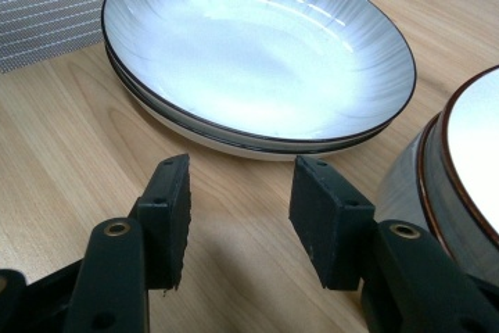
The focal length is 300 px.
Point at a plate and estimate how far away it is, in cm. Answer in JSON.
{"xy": [250, 63], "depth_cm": 20.4}
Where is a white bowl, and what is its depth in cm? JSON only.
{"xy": [473, 139], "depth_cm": 8.7}
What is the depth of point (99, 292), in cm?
5.2
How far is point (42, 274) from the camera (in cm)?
11.9
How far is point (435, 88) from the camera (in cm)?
23.3
